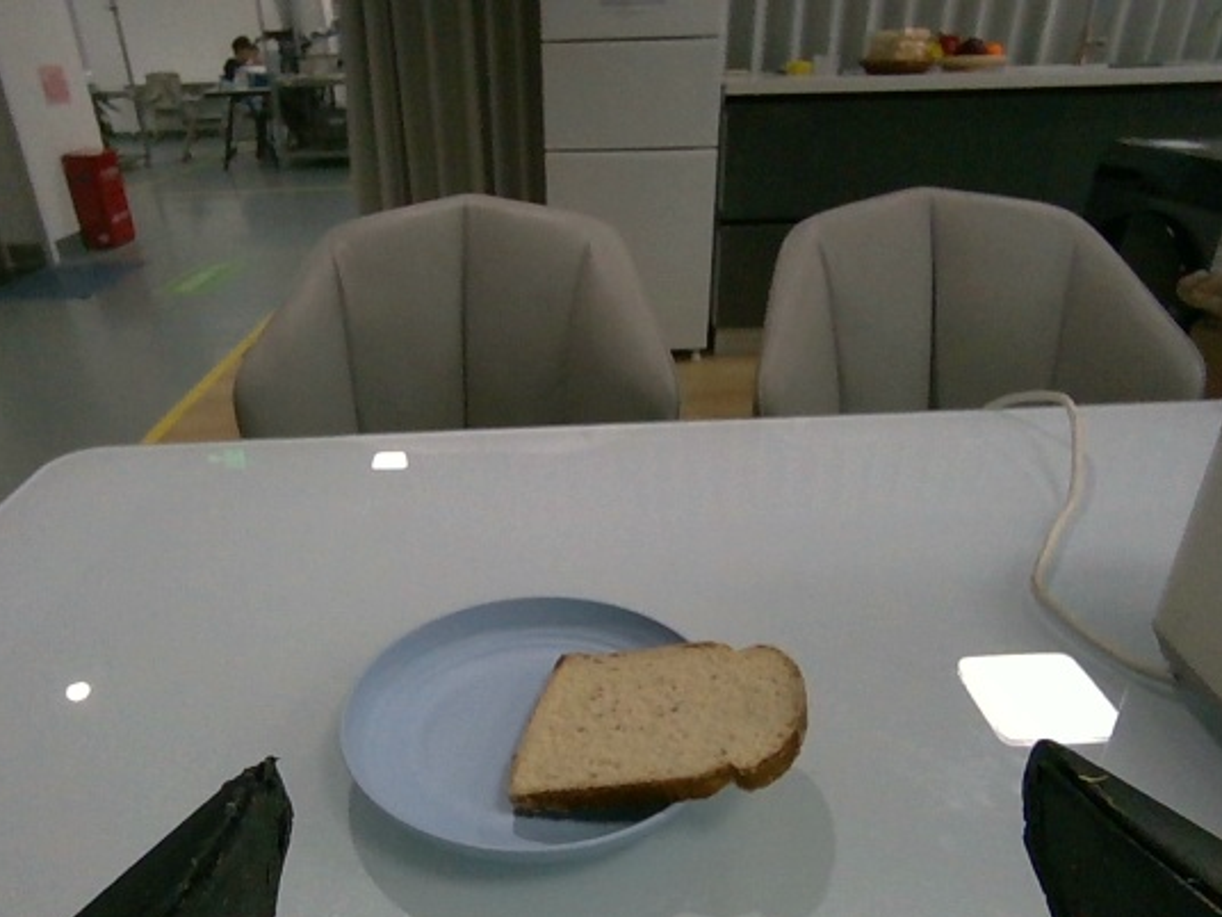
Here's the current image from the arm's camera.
Estimate the camera's range to the bread at x=650, y=728.
433mm
Tell me how far into the scene the plate at x=438, y=708 sits, measured from the camera.
504mm
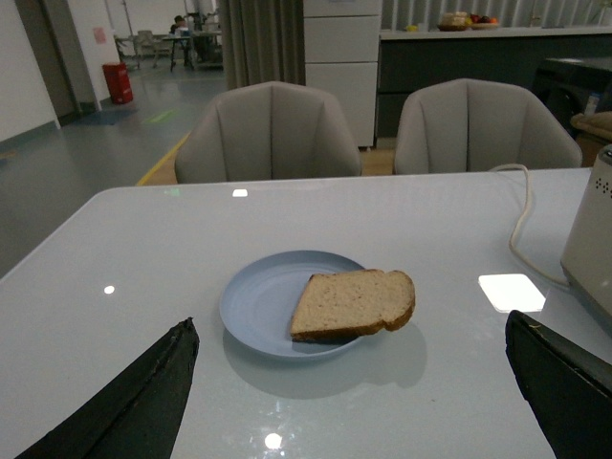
Estimate the camera's range to the plate at x=260, y=298.
501mm
Tell me how far into the scene the bread at x=356, y=303 sits, measured from the camera.
431mm
